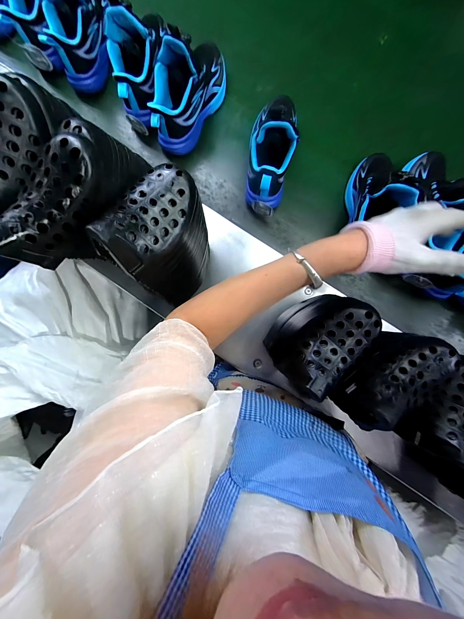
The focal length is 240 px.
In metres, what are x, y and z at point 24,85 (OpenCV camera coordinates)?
(-0.239, -0.258, 0.277)

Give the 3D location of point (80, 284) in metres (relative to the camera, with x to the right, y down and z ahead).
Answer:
(-0.326, -0.054, 0.518)

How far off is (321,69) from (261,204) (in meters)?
0.34

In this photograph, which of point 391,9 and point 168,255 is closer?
point 168,255

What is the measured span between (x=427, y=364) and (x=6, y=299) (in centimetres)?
81.3

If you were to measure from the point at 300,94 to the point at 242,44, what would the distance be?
0.19 meters

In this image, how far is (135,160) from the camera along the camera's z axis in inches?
12.41

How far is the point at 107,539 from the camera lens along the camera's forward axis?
0.364ft

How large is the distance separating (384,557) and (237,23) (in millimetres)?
920

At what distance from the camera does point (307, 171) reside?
0.56m

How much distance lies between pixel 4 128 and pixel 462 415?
0.67m

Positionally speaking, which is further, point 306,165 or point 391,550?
point 306,165

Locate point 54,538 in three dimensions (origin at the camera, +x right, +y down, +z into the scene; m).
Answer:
(-0.080, 0.102, 0.108)

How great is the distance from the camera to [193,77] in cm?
43.0

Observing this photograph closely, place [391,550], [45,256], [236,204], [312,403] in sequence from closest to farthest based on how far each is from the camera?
[391,550] → [45,256] → [312,403] → [236,204]

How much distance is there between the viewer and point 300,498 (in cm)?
19.1

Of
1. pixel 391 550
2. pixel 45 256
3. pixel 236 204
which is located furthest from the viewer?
pixel 236 204

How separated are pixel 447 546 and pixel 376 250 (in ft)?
2.10

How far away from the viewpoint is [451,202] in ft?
1.22

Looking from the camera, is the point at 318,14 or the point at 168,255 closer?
the point at 168,255

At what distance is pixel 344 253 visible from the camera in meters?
0.25

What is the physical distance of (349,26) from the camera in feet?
1.73

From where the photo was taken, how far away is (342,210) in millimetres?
529
